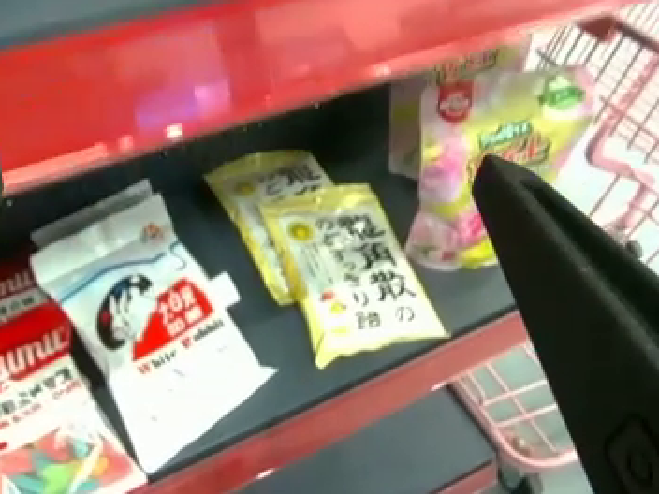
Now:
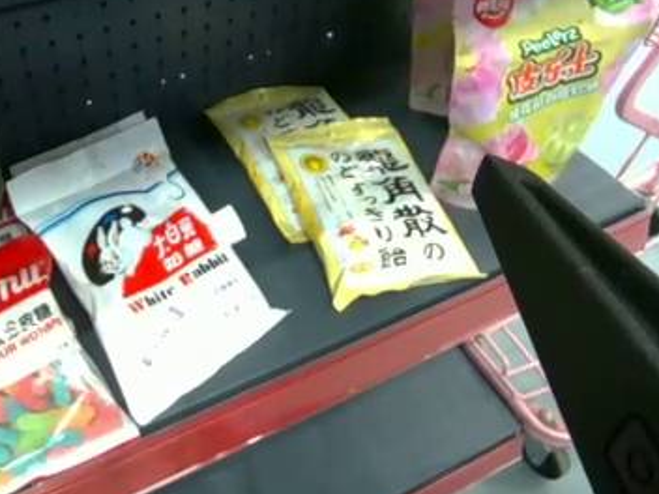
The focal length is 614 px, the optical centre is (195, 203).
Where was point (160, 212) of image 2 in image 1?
[164, 281]
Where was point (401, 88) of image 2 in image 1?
[381, 150]
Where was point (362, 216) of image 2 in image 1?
[341, 281]
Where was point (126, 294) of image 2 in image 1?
[135, 358]
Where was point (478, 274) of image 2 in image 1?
[444, 334]
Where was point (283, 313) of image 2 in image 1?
[272, 371]
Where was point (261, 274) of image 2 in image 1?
[252, 334]
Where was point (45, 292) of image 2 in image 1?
[66, 357]
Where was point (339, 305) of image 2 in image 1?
[320, 364]
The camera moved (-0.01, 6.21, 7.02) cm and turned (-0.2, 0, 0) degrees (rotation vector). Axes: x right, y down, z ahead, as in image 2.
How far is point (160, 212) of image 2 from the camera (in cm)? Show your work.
In image 1: (164, 281)
Lens distortion: small
Corrected for the turn = (164, 281) rotated by (0.2, 0, 0) degrees = (164, 279)
Disparity in y = 279 - 212 = 67 px
Pixels from centre = 279 - 203 = 76 px
Depth = (focal length · move down - pixels from centre · move ahead) / disparity = (614 · 6.21 - 76 · 7.02) / 67 = (3812.94 - 533.52) / 67 = 3279.42 / 67 = 48.9 cm
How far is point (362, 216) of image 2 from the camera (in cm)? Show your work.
In image 1: (341, 281)
Lens distortion: small
Corrected for the turn = (341, 281) rotated by (0.2, 0, 0) degrees = (341, 279)
Disparity in y = 279 - 216 = 63 px
Pixels from centre = 279 - 203 = 76 px
Depth = (focal length · move down - pixels from centre · move ahead) / disparity = (614 · 6.21 - 76 · 7.02) / 63 = (3812.94 - 533.52) / 63 = 3279.42 / 63 = 52.1 cm
